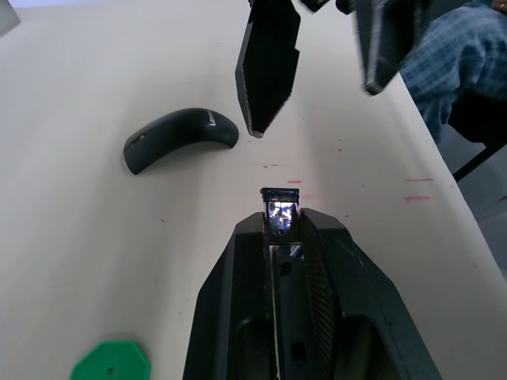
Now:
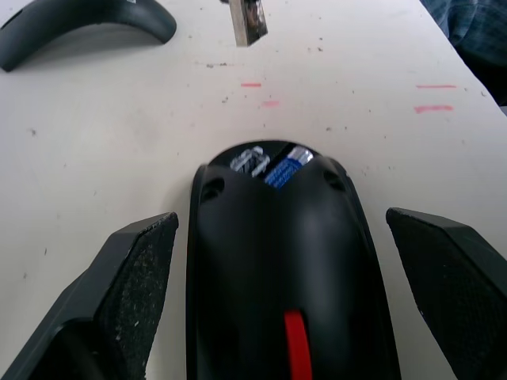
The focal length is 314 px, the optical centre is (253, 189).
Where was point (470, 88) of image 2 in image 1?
[444, 181]
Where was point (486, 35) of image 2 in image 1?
[489, 88]
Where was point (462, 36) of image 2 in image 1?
[467, 90]
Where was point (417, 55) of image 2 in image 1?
[409, 152]
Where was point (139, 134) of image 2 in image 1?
[226, 220]
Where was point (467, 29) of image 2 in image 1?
[472, 85]
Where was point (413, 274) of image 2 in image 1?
on the gripper
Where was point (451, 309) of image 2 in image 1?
on the gripper
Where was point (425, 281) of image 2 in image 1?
on the gripper
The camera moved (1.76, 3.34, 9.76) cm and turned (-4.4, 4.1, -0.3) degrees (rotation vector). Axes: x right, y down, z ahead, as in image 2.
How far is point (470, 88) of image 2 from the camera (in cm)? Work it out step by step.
Match in image 1: (444, 181)
Lens distortion: small
Without the rotation = (444, 181) rotated by (4.4, -4.1, 0.3) degrees = (415, 158)
Disparity in y = 158 - 88 = 70 px
Pixels from centre = 158 - 189 = -31 px
Depth = (focal length · move down - pixels from centre · move ahead) / disparity = (314 · 3.34 - (-31) · 9.76) / 70 = (1048.76 - (-302.56)) / 70 = 1351.32 / 70 = 19.3 cm
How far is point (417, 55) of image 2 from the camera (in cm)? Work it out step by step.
Match in image 1: (409, 152)
Lens distortion: small
Without the rotation = (409, 152) rotated by (4.4, -4.1, 0.3) degrees = (384, 130)
Disparity in y = 130 - 55 = 75 px
Pixels from centre = 130 - 189 = -59 px
Depth = (focal length · move down - pixels from centre · move ahead) / disparity = (314 · 3.34 - (-59) · 9.76) / 75 = (1048.76 - (-575.84)) / 75 = 1624.6 / 75 = 21.7 cm
